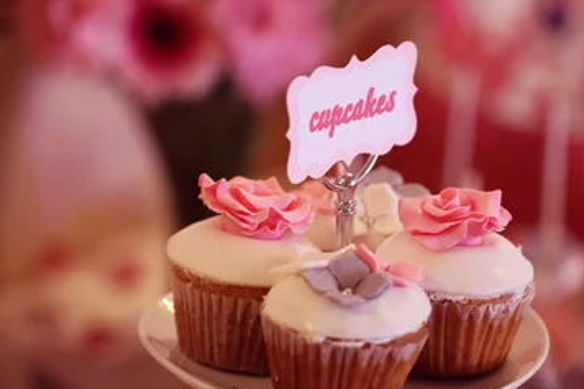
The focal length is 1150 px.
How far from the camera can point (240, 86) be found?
4.21ft

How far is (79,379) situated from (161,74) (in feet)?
1.20

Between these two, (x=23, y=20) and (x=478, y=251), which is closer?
(x=478, y=251)

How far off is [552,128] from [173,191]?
19.4 inches

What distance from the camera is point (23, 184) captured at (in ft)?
5.79

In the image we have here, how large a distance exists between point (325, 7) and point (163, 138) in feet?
0.79

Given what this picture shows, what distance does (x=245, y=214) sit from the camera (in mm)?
665

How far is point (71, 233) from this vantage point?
1.89 metres

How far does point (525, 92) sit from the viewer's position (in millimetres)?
1774

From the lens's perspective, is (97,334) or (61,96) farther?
(61,96)

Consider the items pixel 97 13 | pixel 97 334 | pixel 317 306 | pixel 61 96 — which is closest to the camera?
pixel 317 306

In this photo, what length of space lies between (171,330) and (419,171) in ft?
3.13

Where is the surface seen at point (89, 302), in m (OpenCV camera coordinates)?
(-0.29, 0.15, 1.66)

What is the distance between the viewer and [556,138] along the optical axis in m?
1.47

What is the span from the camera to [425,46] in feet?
6.57

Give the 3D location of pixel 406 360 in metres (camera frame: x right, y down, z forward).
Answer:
(0.06, 0.09, 0.62)

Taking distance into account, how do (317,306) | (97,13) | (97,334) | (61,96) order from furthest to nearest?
1. (61,96)
2. (97,334)
3. (97,13)
4. (317,306)

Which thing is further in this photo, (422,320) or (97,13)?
(97,13)

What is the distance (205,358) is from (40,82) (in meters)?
1.15

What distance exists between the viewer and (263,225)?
2.18 feet

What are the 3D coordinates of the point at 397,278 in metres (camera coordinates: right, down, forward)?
(0.06, 0.05, 0.63)

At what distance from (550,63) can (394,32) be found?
0.35 meters

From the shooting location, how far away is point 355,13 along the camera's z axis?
4.64 ft
